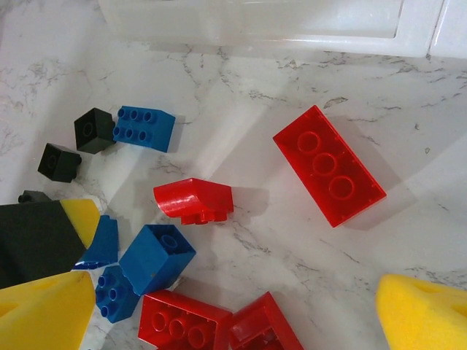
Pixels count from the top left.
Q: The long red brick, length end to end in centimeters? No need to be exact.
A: 6 cm
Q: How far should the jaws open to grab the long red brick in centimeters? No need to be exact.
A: 3 cm
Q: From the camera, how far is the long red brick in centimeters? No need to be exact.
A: 16 cm
